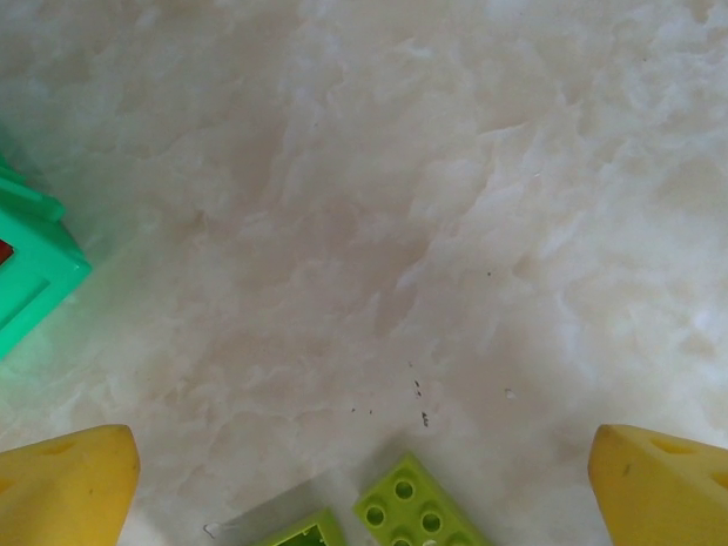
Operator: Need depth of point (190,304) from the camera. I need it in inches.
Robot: Looks like 9.4 inches.
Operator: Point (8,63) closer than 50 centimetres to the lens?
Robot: Yes
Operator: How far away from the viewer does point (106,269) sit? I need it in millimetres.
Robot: Looks like 251 millimetres.
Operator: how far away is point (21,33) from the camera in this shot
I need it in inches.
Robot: Roughly 11.2 inches from the viewpoint.
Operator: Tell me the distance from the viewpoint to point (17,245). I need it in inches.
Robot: Looks like 7.9 inches.
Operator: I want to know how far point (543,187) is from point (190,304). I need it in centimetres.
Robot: Just about 18.5 centimetres.
